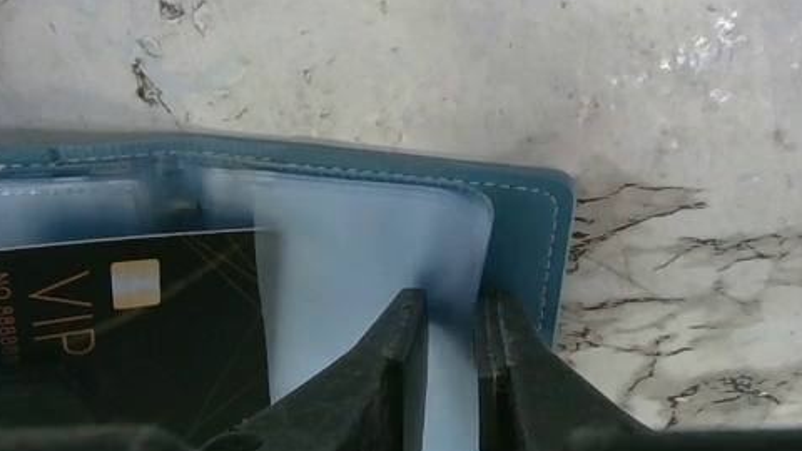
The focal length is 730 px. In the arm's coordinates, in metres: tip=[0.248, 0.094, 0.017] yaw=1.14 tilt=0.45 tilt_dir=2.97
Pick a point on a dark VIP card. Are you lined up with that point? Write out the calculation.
Dark VIP card: at (144, 311)
Where the gripper would land: (455, 302)
Gap right in the picture ≈ -0.059 m
Gap up in the picture ≈ 0.002 m
Picture right, in the arm's axes = (cos(yaw), sin(yaw)) = (cos(1.14), sin(1.14)) = (0.418, 0.909)
Picture up, in the arm's axes = (-sin(yaw), cos(yaw)) = (-0.909, 0.418)
Move = gap right × picture right + gap up × picture up = -0.059 × (0.418, 0.909) + 0.002 × (-0.909, 0.418) = (-0.026, -0.053) m
Target = tip + move = (0.248, 0.094) + (-0.026, -0.053) = (0.222, 0.041) m
Distance to move = √((-0.026)² + (-0.053)²) = 0.059 m
Lined up (within 0.02 m)? 0.059 ≥ 0.02, so no
